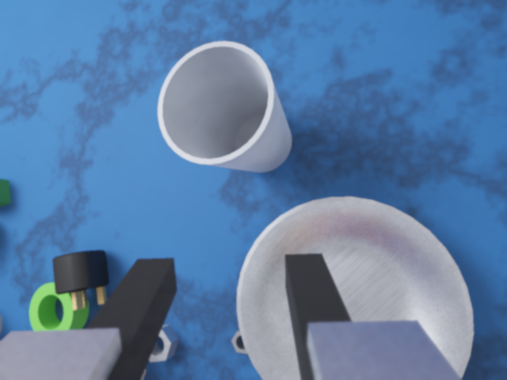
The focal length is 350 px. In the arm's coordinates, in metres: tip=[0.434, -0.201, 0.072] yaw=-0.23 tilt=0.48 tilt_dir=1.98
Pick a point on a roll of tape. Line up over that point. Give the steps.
Roll of tape: at (47, 314)
Going straight down, the gripper lands at: (307, 248)
Error right in the picture ≈ -0.257 m
Error up in the picture ≈ -0.058 m
Picture right, in the arm's axes = (cos(yaw), sin(yaw)) = (cos(-0.23), sin(-0.23)) = (0.974, -0.228)
Picture up, in the arm's axes = (-sin(yaw), cos(yaw)) = (0.228, 0.974)
Move = error right × picture right + error up × picture up = -0.257 × (0.974, -0.228) + (-0.058) × (0.228, 0.974) = (-0.264, 0.002) m
Goal = tip + move = (0.434, -0.201) + (-0.264, 0.002) = (0.170, -0.199) m
Distance to move = √((-0.264)² + 0.002²) = 0.264 m
Lined up to begin with (within 0.02 m)? 0.264 ≥ 0.02, so no
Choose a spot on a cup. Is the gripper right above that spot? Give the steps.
Cup: at (224, 110)
Going straight down, the gripper lands at: (307, 248)
Error right in the picture ≈ -0.054 m
Error up in the picture ≈ 0.109 m
Picture right, in the arm's axes = (cos(yaw), sin(yaw)) = (cos(-0.23), sin(-0.23)) = (0.974, -0.228)
Picture up, in the arm's axes = (-sin(yaw), cos(yaw)) = (0.228, 0.974)
Move = error right × picture right + error up × picture up = -0.054 × (0.974, -0.228) + 0.109 × (0.228, 0.974) = (-0.028, 0.118) m
Goal = tip + move = (0.434, -0.201) + (-0.028, 0.118) = (0.406, -0.083) m
Distance to move = √((-0.028)² + 0.118²) = 0.121 m
Lined up (within 0.02 m)? 0.121 ≥ 0.02, so no
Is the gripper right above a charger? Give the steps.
Charger: at (81, 275)
Going straight down, the gripper lands at: (307, 248)
Error right in the picture ≈ -0.190 m
Error up in the picture ≈ -0.017 m
Picture right, in the arm's axes = (cos(yaw), sin(yaw)) = (cos(-0.23), sin(-0.23)) = (0.974, -0.228)
Picture up, in the arm's axes = (-sin(yaw), cos(yaw)) = (0.228, 0.974)
Move = error right × picture right + error up × picture up = -0.190 × (0.974, -0.228) + (-0.017) × (0.228, 0.974) = (-0.189, 0.027) m
Goal = tip + move = (0.434, -0.201) + (-0.189, 0.027) = (0.245, -0.174) m
Distance to move = √((-0.189)² + 0.027²) = 0.191 m
Lined up (within 0.02 m)? 0.191 ≥ 0.02, so no
